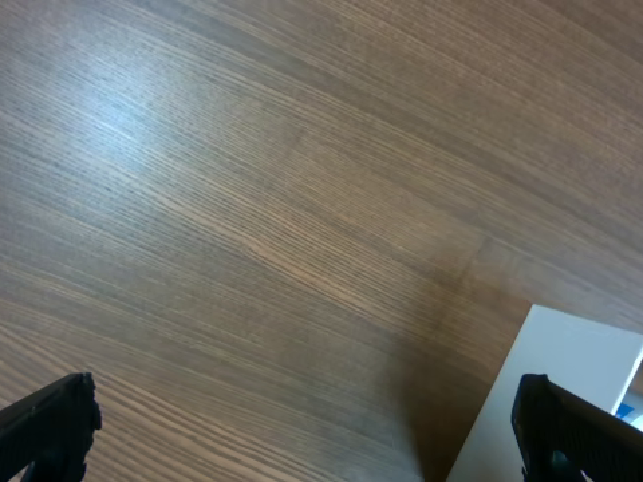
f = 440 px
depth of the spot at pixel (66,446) About 8.4 cm
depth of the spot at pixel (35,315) About 29.6 cm
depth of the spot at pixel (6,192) About 29.1 cm
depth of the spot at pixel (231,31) About 31.2 cm
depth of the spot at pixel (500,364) About 35.4 cm
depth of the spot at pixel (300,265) About 32.5 cm
